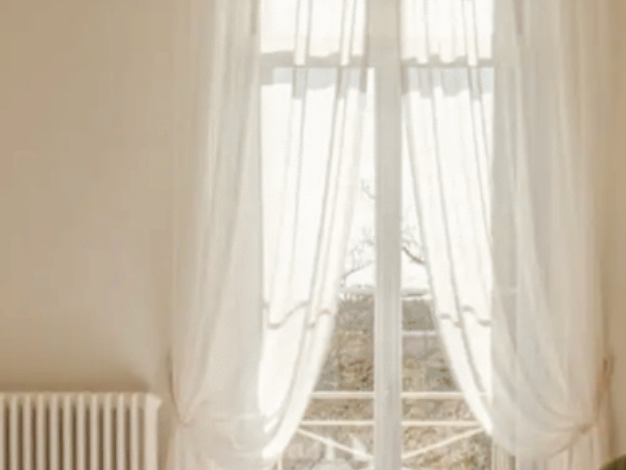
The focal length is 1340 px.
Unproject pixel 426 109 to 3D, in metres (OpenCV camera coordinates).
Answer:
(0.52, -0.57, 6.15)

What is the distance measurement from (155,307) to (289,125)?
41.5 inches

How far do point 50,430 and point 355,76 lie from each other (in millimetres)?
2118

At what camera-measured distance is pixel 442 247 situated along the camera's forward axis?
6.11 m

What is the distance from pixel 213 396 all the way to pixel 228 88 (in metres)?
1.40

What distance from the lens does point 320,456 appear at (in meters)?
6.28

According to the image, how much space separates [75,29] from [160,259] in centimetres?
114

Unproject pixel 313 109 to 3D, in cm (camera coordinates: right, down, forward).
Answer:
(1, -57, 618)

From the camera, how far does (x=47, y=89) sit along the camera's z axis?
21.0 ft

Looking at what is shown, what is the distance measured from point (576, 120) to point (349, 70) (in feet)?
3.49

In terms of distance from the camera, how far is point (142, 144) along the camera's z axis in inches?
250

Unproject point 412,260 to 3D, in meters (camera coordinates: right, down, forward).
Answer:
(0.47, 0.12, 6.28)

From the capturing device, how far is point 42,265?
20.8 ft

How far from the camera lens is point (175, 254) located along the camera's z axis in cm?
619

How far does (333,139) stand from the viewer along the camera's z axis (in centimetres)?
615

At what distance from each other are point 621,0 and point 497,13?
0.60 metres

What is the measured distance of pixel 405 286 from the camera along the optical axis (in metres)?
6.27

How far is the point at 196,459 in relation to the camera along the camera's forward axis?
6.13 m
